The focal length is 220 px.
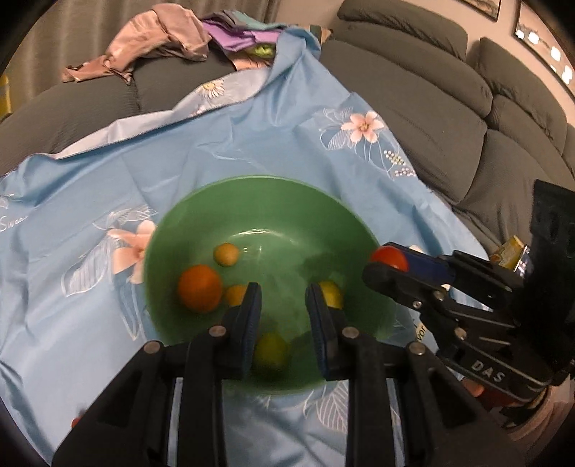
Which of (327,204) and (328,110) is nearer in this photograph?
(327,204)

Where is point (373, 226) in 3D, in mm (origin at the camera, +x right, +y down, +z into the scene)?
(141, -13, 348)

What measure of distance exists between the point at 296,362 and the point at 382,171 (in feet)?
1.491

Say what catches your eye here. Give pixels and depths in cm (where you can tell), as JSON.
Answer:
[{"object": "grey sofa", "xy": [413, 90], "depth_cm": 51.9}, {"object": "tomato", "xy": [390, 257], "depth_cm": 13.0}, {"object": "yellow packet", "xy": [509, 250]}, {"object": "green bowl", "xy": [273, 201], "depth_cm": 25.1}, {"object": "blue cloth", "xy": [252, 137], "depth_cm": 45.8}]

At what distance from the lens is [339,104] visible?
549mm

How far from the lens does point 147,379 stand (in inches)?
1.84

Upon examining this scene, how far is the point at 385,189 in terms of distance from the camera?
424 millimetres

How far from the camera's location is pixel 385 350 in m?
0.070

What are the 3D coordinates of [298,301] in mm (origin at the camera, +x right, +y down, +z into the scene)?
(11, 72, 231)

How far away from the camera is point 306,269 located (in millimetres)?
256

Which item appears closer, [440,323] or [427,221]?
[440,323]

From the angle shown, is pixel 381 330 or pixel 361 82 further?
pixel 361 82

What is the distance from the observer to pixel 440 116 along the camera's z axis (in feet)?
1.639

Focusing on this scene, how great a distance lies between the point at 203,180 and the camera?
1.022ft

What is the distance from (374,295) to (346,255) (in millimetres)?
66

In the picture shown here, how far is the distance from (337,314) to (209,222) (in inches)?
7.03

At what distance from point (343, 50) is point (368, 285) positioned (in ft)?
2.683

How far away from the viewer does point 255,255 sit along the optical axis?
25.5 centimetres
